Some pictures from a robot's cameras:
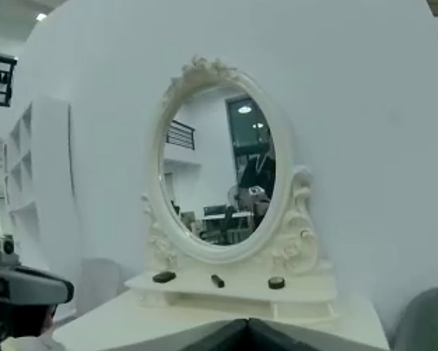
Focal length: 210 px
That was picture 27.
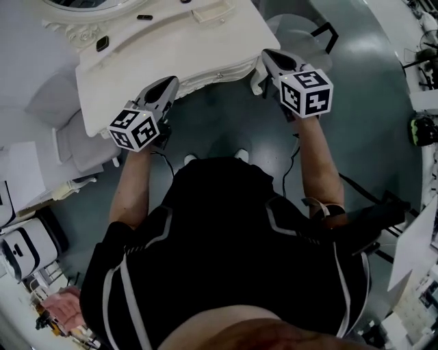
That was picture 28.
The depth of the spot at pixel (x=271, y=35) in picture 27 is 25 in.
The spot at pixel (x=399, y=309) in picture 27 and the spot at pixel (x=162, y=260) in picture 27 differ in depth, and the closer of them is the spot at pixel (x=399, y=309) in picture 27.
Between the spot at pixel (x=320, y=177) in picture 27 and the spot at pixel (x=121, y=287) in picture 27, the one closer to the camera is the spot at pixel (x=320, y=177) in picture 27.
